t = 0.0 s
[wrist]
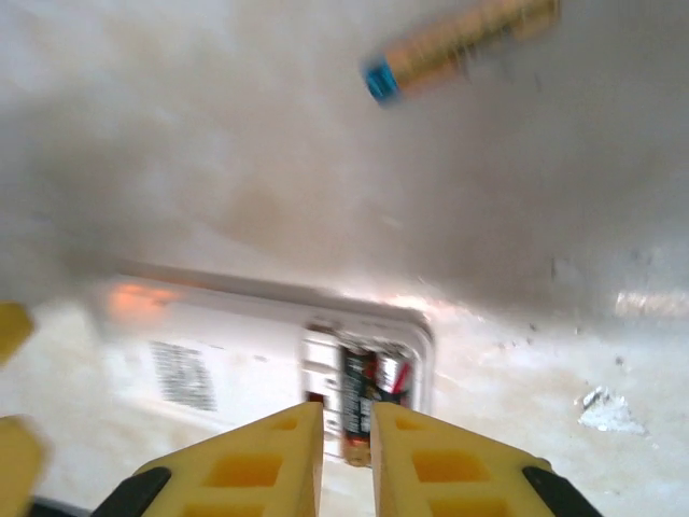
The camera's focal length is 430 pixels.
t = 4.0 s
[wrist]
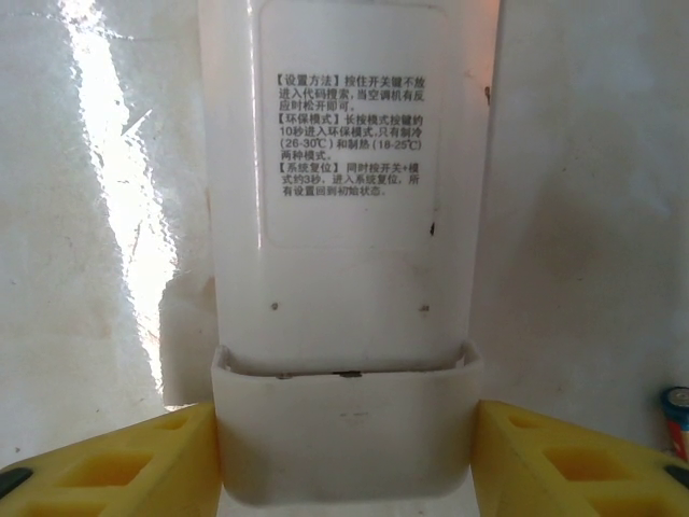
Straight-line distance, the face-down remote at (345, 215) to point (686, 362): 10.7 cm.
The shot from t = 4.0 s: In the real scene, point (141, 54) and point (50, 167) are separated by 3.0 cm, point to point.
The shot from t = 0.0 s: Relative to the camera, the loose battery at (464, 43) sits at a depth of 9.1 cm.
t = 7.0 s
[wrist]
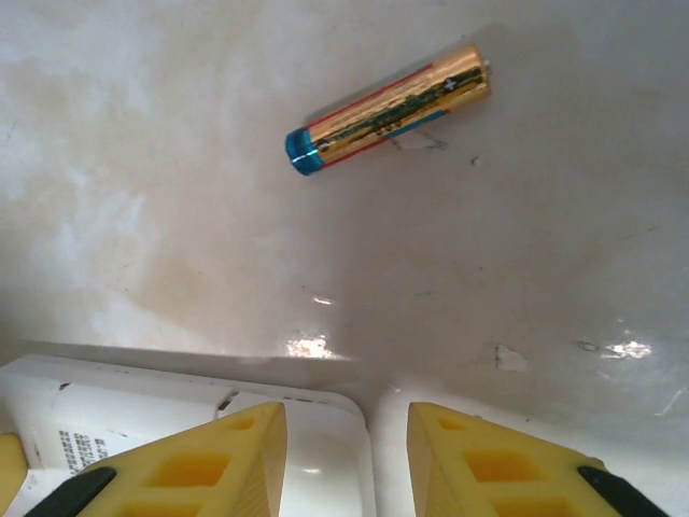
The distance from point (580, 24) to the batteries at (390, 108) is 3.7 cm.
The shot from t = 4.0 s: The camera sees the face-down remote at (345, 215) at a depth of 7.8 cm.
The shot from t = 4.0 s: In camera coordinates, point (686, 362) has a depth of 11.6 cm.
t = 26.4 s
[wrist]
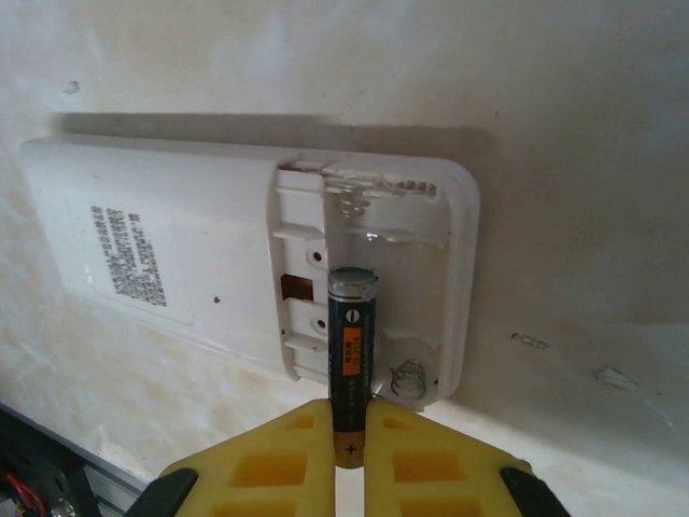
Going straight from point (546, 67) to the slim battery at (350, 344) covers 5.9 cm.
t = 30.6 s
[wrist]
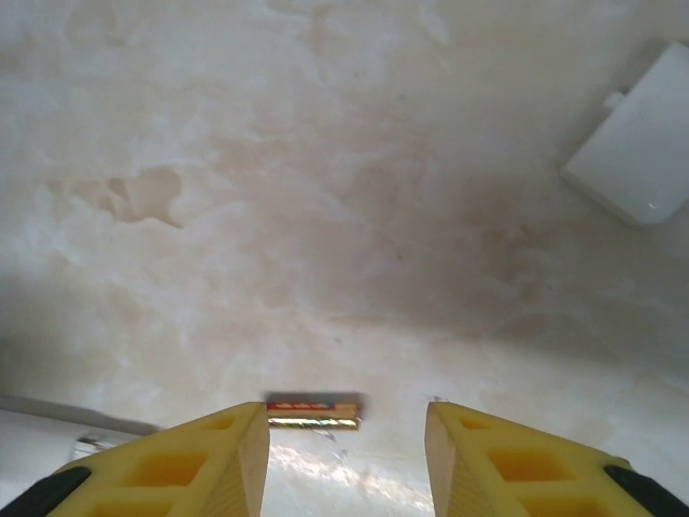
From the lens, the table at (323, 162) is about 17.5 cm away.
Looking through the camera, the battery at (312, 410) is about 16.5 cm away.
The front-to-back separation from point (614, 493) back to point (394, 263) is 11.0 cm.
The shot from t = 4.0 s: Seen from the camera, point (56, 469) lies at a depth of 6.4 cm.
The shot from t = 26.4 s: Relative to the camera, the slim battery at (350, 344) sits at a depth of 8.4 cm.
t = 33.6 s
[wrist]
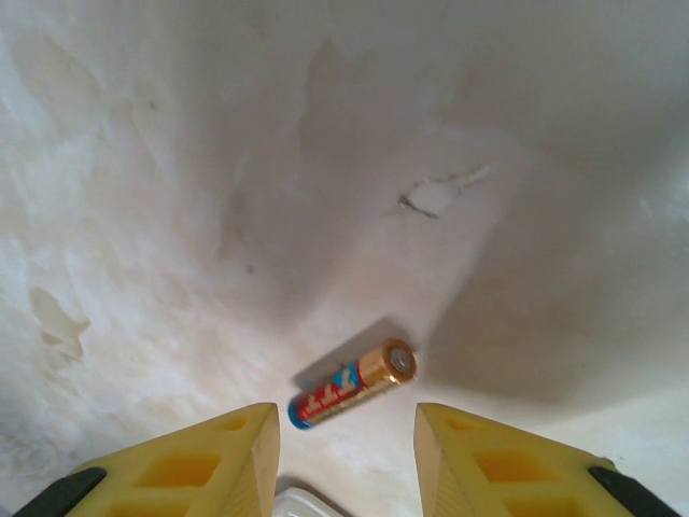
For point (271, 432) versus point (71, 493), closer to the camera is point (71, 493).
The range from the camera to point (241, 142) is 8.4 cm.
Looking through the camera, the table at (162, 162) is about 9.5 cm away.
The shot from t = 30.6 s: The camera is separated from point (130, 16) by 20.0 cm.
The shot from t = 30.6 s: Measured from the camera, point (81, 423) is 19.9 cm away.
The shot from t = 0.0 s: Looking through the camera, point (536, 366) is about 11.7 cm away.
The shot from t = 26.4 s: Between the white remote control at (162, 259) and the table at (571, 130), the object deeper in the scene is the white remote control.
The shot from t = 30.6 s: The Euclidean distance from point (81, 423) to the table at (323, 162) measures 16.8 cm.
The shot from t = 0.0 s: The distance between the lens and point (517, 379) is 12.0 cm.
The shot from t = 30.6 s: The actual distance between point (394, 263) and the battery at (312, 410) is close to 6.6 cm.
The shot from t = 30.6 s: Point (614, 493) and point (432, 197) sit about 12.1 cm from each other.
